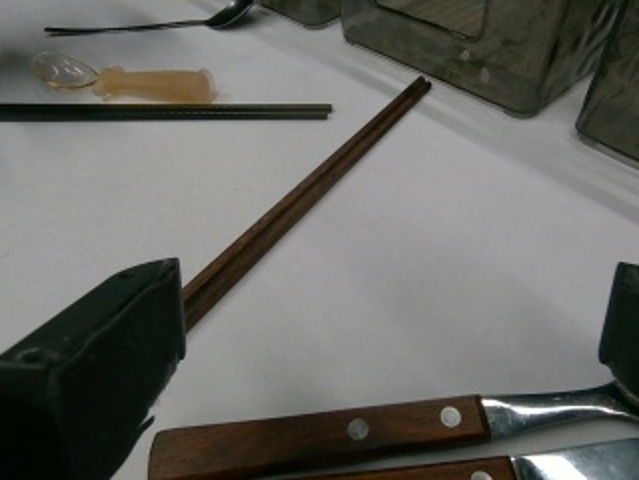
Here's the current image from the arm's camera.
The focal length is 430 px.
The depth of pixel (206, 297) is 17 cm.
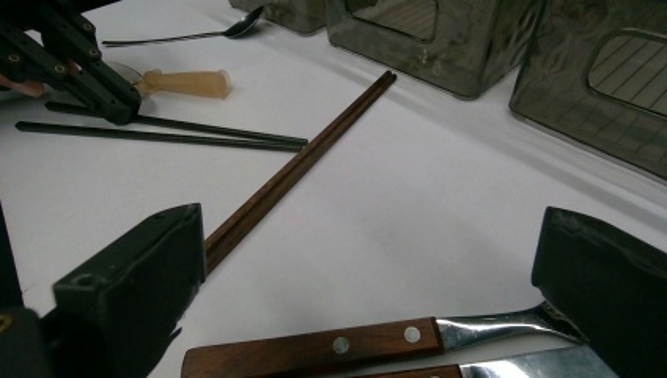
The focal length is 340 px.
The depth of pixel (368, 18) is 26 cm.
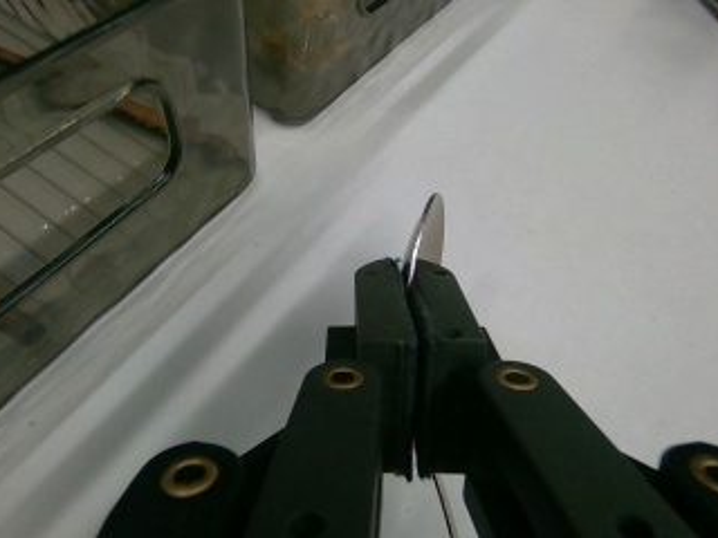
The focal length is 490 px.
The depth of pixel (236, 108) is 14 cm.
